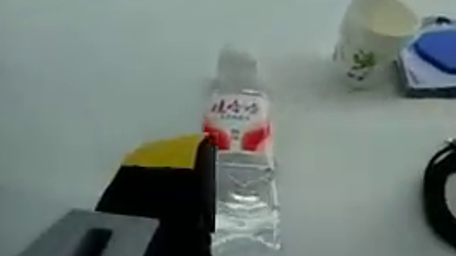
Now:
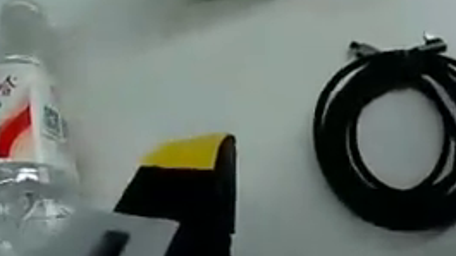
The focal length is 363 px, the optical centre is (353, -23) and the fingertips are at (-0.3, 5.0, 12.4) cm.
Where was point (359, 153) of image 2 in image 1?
[446, 201]
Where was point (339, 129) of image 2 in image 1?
[437, 185]
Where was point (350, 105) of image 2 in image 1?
[442, 172]
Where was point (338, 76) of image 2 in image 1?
[438, 153]
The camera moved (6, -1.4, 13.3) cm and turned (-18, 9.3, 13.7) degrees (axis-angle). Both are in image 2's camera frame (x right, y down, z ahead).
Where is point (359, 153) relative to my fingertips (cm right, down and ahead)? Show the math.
Match in image 1: (446, 201)
Lens distortion: too large to triangulate
Depth ≈ 17.6 cm
Right of the camera ≈ 0.3 cm
Down from the camera ≈ 9.3 cm
Offset = (right, down, depth) - fingertips = (0.3, 9.3, 17.6) - (-0.3, 5.0, 12.4) = (0.6, 4.3, 5.2) cm
Between the fingers? no
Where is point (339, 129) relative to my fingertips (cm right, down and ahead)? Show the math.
Match in image 1: (437, 185)
Lens distortion: too large to triangulate
Depth ≈ 18.1 cm
Right of the camera ≈ -0.7 cm
Down from the camera ≈ 8.1 cm
Offset = (right, down, depth) - fingertips = (-0.7, 8.1, 18.1) - (-0.3, 5.0, 12.4) = (-0.4, 3.1, 5.7) cm
Between the fingers? no
